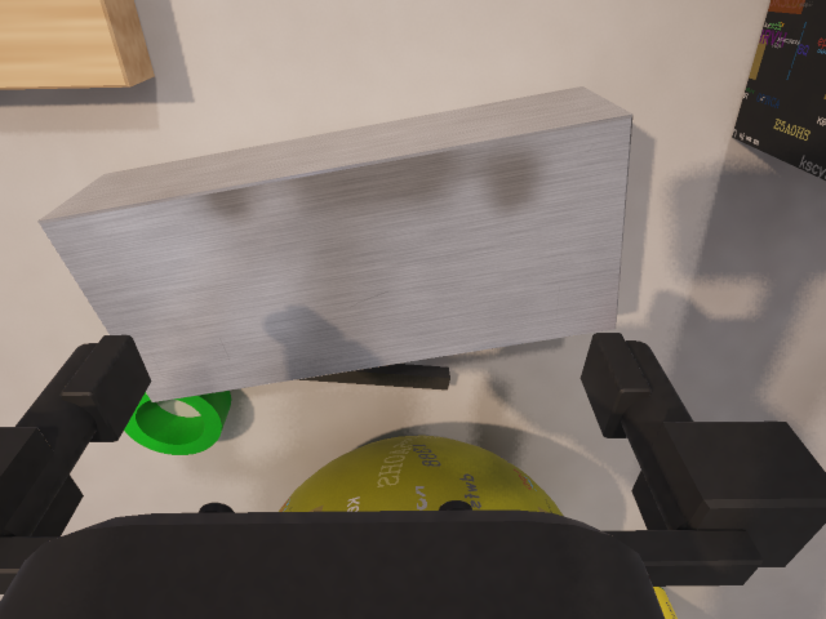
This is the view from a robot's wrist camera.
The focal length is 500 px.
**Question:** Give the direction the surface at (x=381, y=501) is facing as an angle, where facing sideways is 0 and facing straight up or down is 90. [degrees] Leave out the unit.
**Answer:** 1

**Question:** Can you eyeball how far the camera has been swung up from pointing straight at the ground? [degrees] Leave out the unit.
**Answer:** 34

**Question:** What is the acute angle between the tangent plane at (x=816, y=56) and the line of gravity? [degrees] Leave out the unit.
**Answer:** 0

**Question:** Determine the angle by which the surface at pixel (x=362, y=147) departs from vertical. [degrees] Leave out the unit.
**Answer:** 0

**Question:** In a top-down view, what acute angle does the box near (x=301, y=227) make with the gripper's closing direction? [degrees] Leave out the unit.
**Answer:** 10

